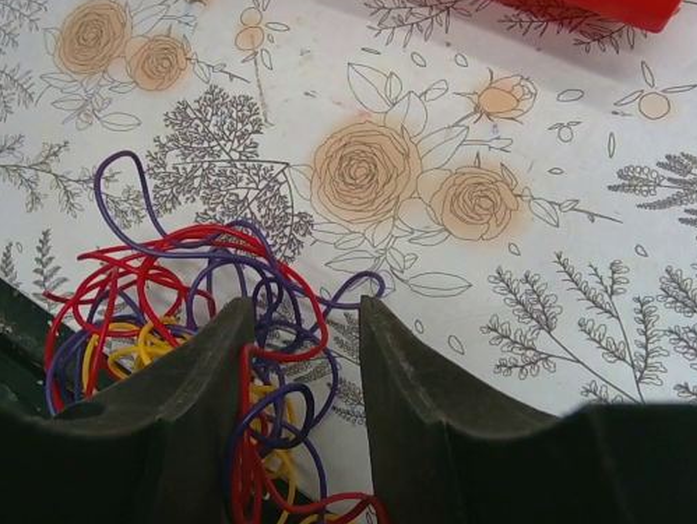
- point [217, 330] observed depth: 114 millimetres
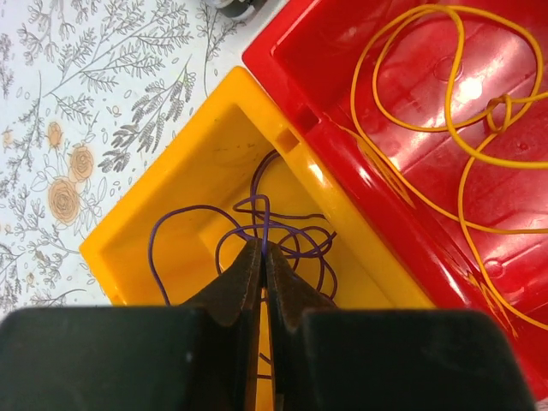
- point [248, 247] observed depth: 131 millimetres
